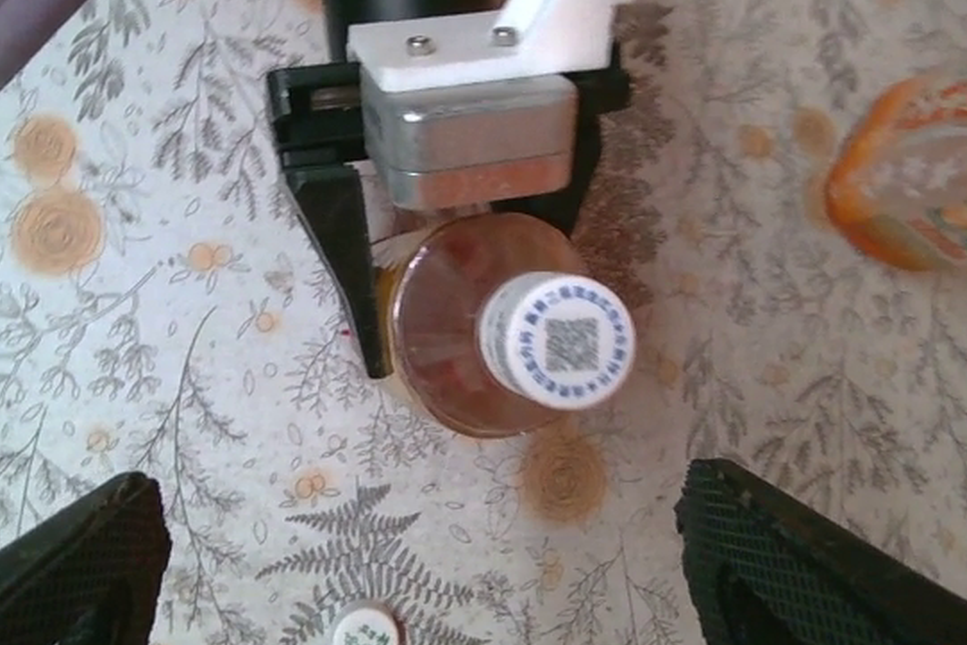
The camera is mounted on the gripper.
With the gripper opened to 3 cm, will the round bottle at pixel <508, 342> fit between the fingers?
No.
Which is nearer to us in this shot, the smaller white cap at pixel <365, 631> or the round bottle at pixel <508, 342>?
The round bottle.
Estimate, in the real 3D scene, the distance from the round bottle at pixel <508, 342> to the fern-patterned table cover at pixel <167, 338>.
21.5 cm.
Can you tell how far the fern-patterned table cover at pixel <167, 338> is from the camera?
31.8 cm.
